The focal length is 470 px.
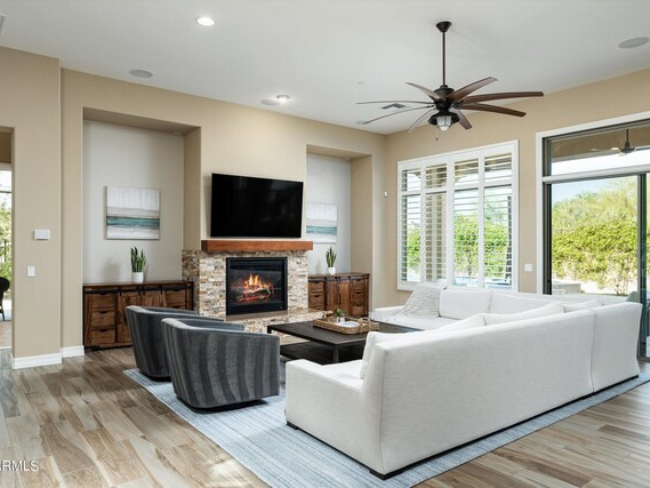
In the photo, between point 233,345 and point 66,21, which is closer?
point 233,345

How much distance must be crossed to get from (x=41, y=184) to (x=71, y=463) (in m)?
3.54

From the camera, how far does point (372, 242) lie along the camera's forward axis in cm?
894

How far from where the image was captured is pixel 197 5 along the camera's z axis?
4.24 m

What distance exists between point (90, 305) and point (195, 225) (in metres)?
1.78

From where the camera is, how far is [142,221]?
22.8 ft

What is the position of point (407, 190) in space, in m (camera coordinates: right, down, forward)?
(1.52, -0.99, 8.73)

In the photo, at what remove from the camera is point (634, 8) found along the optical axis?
14.0 feet

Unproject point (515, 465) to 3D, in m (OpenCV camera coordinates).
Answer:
(1.19, 1.38, 2.95)

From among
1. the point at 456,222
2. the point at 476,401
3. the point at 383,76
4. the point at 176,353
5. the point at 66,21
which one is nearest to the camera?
the point at 476,401

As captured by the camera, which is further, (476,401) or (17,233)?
(17,233)

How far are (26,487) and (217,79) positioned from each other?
4947 mm

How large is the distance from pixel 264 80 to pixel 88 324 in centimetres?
386

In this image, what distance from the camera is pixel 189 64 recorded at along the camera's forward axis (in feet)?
18.4

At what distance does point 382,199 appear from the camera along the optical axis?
9.10 m

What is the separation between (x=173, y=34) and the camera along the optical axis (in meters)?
4.83

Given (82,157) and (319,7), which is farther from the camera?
(82,157)

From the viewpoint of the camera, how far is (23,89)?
5.24m

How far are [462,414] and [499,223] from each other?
479 cm

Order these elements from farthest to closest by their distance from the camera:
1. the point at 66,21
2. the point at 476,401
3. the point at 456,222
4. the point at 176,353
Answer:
the point at 456,222
the point at 66,21
the point at 176,353
the point at 476,401

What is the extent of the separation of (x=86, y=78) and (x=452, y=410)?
571cm

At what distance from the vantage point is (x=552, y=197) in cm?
674

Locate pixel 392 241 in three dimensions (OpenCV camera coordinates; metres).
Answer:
(1.28, -0.04, 9.00)
